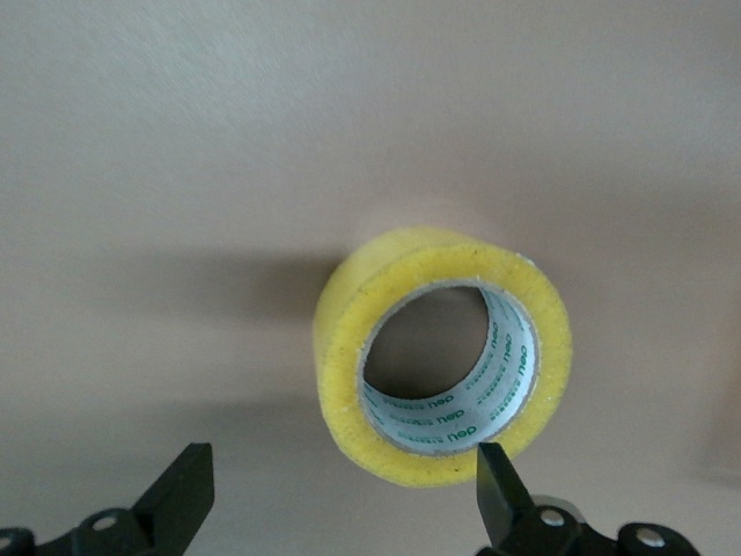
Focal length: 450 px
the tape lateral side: right
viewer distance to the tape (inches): 7.4
